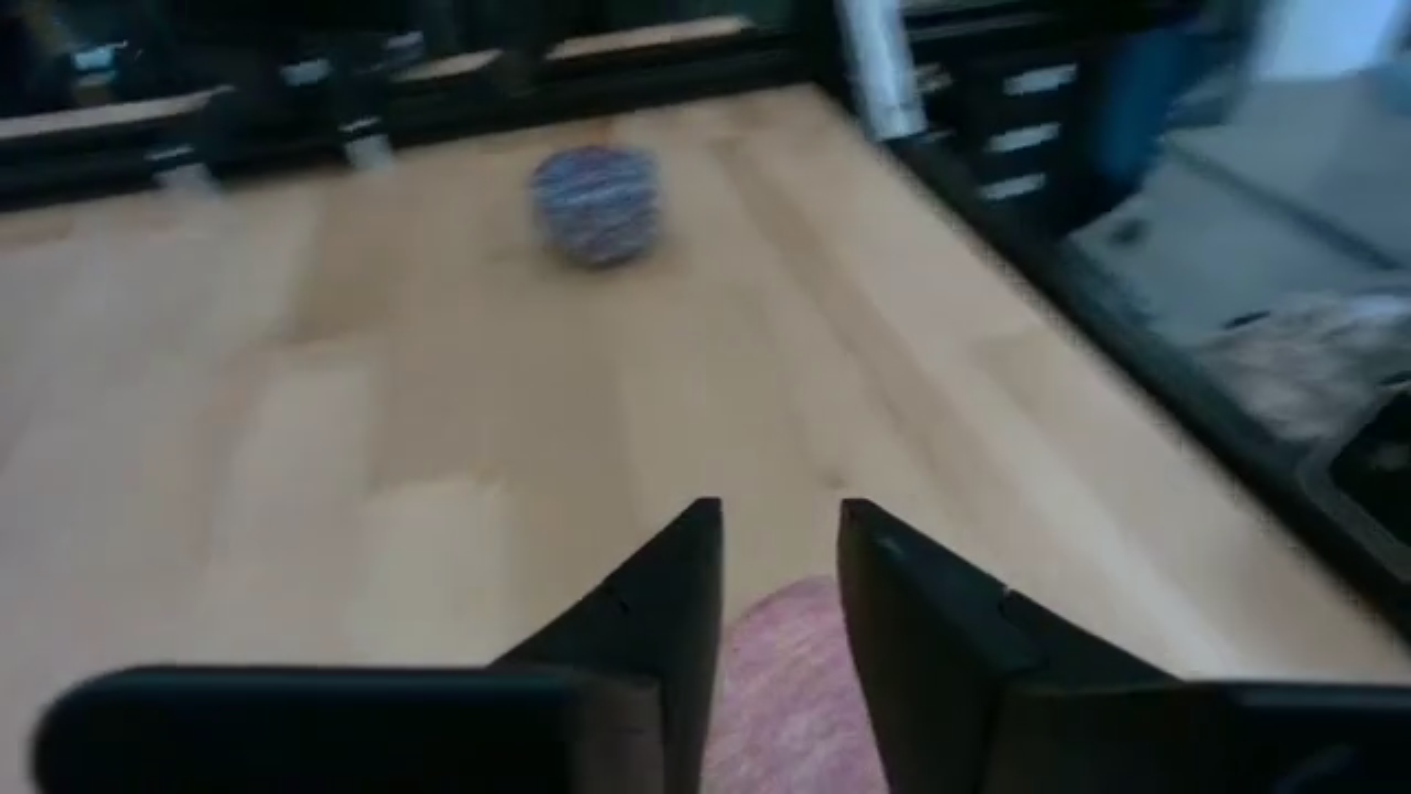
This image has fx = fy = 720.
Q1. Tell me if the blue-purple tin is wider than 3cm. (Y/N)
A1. Y.

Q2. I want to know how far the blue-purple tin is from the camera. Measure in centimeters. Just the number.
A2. 32.9

